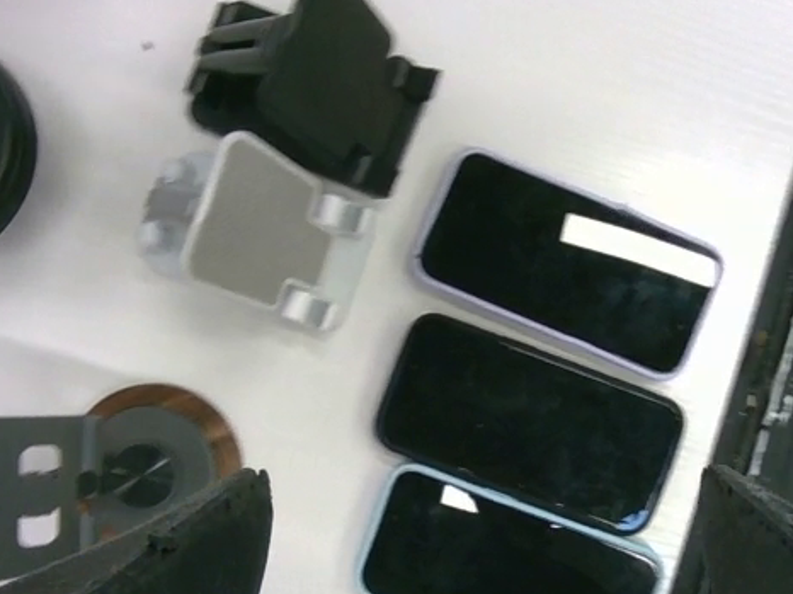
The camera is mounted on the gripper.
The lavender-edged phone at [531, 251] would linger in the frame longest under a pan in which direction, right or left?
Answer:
right
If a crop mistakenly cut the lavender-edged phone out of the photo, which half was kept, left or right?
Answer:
left
